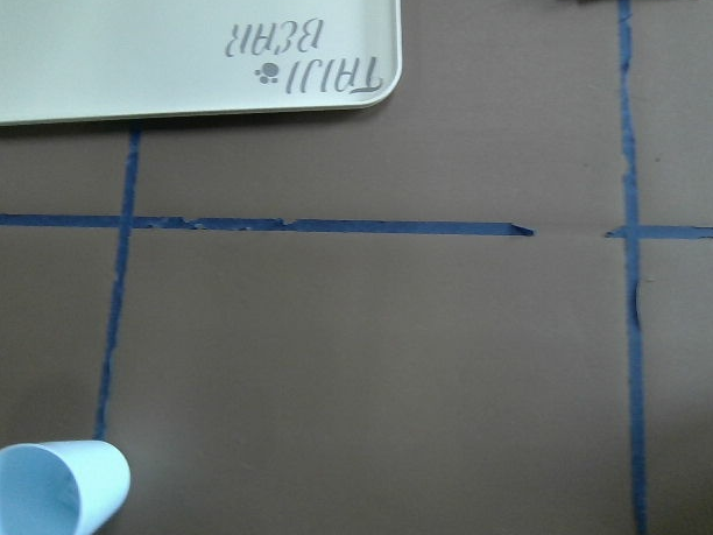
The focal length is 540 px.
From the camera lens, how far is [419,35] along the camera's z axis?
444 mm

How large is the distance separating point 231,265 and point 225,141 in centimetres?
10.3

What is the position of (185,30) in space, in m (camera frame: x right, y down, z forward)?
(-0.145, -0.201, 0.456)

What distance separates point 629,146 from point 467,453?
10.50 inches

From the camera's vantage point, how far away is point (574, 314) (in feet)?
1.320

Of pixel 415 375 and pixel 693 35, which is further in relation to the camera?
pixel 693 35

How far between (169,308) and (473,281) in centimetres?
23.6

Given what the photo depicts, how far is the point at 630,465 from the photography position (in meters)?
0.384

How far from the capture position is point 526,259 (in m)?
0.411

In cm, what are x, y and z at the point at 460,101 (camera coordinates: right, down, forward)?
(8.4, -13.3, 43.3)

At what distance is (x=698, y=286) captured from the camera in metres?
0.401

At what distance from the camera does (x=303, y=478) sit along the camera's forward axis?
15.51 inches

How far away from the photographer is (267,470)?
0.396 meters

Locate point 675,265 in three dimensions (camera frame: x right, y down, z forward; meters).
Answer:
(0.239, -0.002, 0.404)

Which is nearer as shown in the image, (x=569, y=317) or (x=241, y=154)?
(x=569, y=317)

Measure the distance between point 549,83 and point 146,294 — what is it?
36.1cm

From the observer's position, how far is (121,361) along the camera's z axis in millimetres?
414

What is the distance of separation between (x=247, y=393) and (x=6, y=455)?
155 mm

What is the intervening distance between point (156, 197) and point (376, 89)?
19.8 centimetres

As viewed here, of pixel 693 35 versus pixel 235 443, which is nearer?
pixel 235 443

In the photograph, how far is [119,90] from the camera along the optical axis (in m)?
0.449
